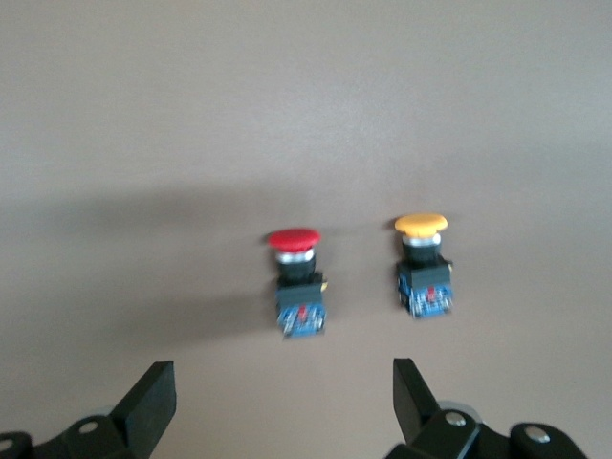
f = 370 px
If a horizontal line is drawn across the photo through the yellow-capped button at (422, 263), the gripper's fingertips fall below it.
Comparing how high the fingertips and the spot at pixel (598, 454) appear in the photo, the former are higher.
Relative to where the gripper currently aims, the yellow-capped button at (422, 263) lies 0.098 meters to the right and 0.021 meters up.
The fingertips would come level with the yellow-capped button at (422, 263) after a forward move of 0.119 meters.
